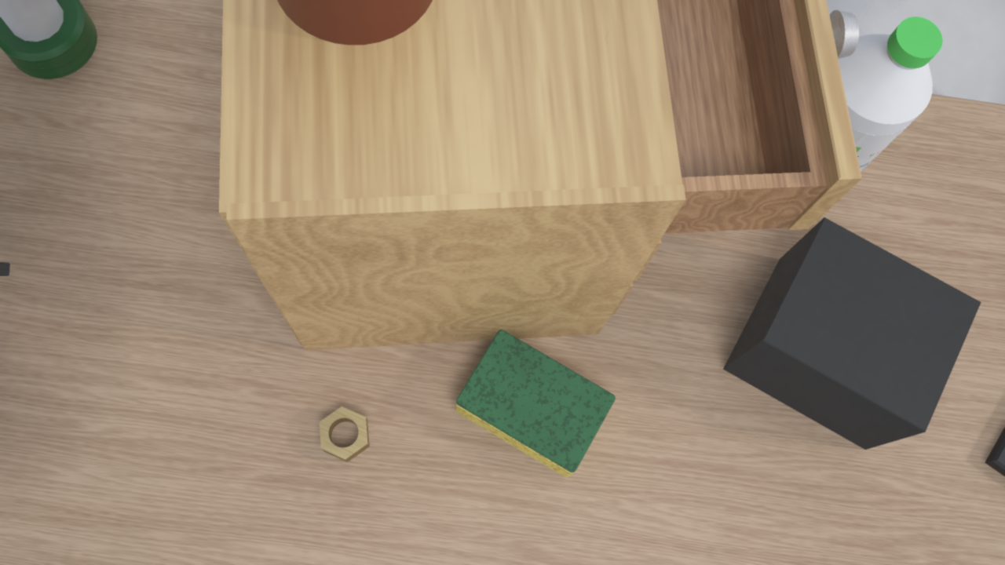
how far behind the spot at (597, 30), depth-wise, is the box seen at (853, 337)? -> around 0.14 m
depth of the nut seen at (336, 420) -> around 0.65 m
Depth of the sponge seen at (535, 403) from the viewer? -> around 0.64 m
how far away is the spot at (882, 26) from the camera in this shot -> around 1.64 m
